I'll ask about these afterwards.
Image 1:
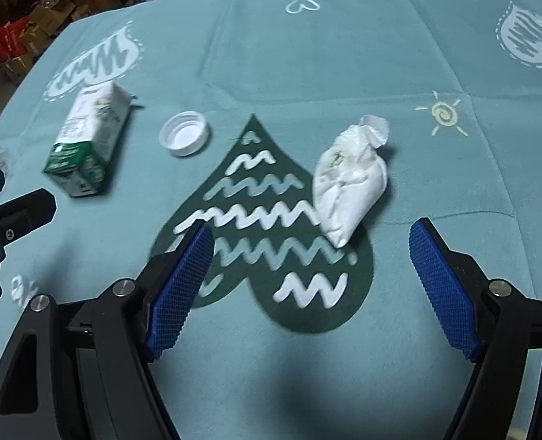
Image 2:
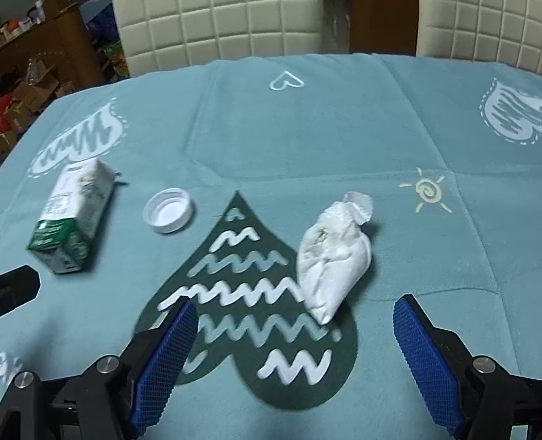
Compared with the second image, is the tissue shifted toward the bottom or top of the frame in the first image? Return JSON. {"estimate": "top"}
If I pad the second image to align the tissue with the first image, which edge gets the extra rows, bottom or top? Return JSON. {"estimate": "bottom"}
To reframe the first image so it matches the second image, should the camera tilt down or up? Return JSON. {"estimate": "up"}
